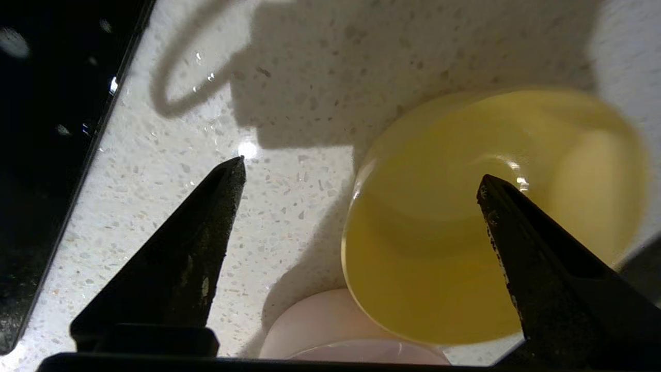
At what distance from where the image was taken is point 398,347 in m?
0.162

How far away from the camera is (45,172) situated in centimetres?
14.8

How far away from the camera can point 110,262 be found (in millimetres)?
176

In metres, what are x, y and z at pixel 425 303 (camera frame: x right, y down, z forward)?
(0.046, 0.056, 0.166)

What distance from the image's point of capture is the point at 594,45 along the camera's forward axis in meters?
0.148

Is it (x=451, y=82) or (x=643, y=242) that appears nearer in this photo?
(x=451, y=82)

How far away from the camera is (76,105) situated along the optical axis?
136 millimetres

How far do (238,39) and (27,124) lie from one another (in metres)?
0.095

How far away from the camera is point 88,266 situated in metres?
0.175

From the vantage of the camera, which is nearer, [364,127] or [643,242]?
[364,127]

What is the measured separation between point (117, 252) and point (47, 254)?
0.033m

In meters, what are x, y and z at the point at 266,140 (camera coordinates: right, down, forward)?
(-0.030, -0.023, 0.153)

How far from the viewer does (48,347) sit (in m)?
0.199

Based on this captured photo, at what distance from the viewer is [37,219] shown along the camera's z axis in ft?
0.520

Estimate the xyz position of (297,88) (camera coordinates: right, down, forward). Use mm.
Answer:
(-15, -44, 143)

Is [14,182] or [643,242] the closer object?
[14,182]

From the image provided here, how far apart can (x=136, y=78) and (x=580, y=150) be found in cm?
19.3

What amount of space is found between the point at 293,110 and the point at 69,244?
0.133 meters

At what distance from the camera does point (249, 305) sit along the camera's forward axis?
199mm

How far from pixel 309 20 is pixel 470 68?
7.2 centimetres

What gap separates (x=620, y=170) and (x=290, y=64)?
14.9cm
